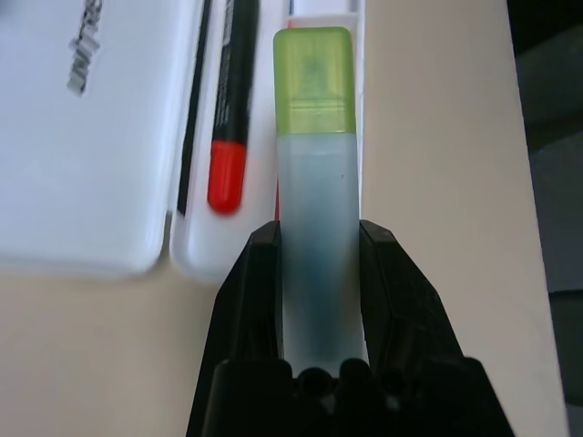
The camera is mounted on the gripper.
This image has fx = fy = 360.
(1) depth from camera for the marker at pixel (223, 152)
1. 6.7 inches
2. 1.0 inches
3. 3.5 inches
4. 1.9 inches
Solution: 1
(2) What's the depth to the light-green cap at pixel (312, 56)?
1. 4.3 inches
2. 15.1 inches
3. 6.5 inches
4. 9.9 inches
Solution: 1
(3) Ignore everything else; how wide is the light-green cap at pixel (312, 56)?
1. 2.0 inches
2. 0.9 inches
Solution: 2
